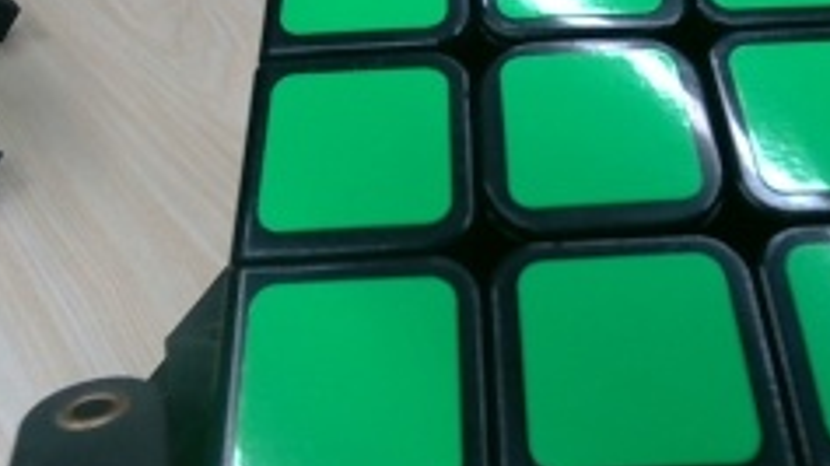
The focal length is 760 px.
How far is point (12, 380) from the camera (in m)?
0.253
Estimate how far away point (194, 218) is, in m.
0.295
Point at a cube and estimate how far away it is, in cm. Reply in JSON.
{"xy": [597, 134], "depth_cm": 7.3}
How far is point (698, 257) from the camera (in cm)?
6.6
